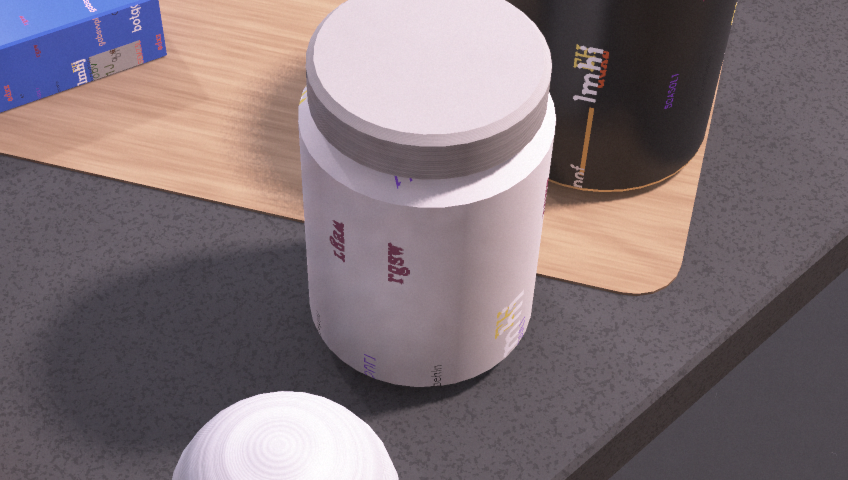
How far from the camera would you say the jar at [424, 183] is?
33.4 cm
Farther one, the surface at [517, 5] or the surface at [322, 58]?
the surface at [517, 5]
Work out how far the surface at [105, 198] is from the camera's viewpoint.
44.4 cm
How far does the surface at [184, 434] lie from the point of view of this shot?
38.7 cm
